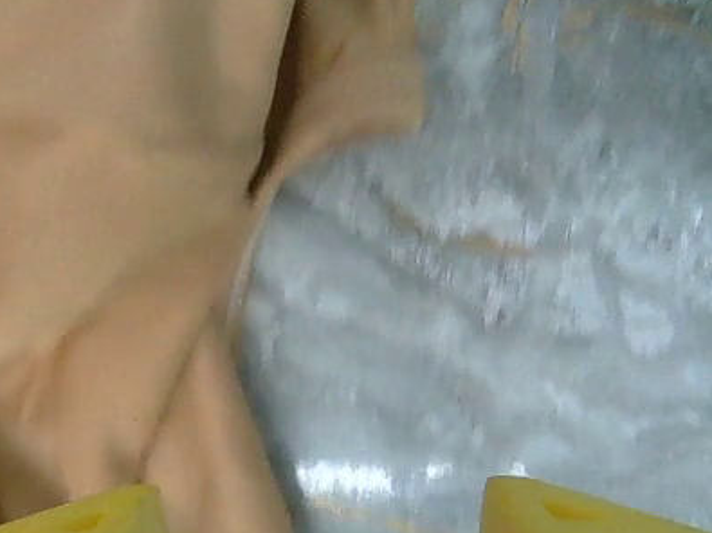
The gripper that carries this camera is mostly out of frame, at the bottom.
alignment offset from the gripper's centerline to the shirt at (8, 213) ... 5.9 centimetres left, then 2.2 centimetres up
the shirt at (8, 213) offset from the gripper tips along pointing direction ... 5.3 centimetres
